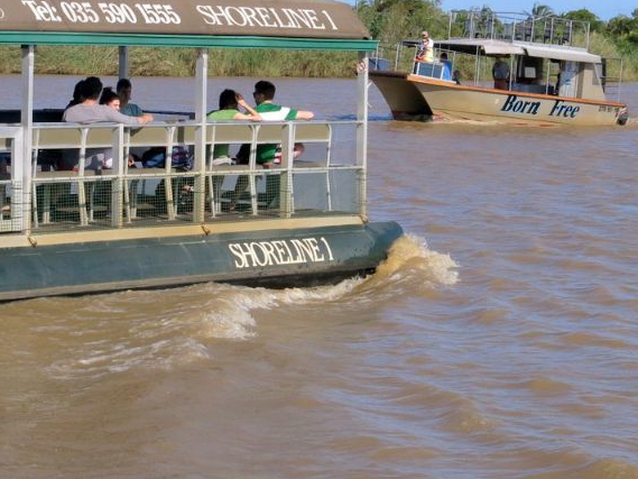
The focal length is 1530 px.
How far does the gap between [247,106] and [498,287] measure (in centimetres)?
295

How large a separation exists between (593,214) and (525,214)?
1.02 meters

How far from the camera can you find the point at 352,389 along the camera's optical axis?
1042 centimetres

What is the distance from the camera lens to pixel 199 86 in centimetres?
1253

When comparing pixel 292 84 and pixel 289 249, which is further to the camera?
pixel 292 84

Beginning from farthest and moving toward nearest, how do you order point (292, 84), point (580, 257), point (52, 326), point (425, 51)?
point (292, 84)
point (425, 51)
point (580, 257)
point (52, 326)

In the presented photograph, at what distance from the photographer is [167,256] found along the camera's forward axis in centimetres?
1213

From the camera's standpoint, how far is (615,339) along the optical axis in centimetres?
1268

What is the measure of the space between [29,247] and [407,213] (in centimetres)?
906

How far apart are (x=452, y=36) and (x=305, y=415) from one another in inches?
1297

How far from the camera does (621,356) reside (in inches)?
476

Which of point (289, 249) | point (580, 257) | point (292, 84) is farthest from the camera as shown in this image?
point (292, 84)

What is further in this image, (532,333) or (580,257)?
(580,257)

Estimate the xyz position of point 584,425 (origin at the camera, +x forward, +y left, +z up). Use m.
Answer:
(9.91, -1.65, -1.16)

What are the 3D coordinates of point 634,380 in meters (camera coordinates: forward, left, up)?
(11.26, -2.23, -0.99)

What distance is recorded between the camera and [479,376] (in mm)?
11105

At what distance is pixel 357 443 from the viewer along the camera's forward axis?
29.8 ft

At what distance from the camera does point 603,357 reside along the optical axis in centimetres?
1203

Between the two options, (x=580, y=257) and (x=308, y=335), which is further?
(x=580, y=257)

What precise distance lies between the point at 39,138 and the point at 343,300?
3.12m

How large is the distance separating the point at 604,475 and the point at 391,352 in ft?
10.0

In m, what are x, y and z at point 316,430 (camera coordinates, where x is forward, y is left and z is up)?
(9.34, 0.02, -1.14)

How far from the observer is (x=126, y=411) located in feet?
30.6
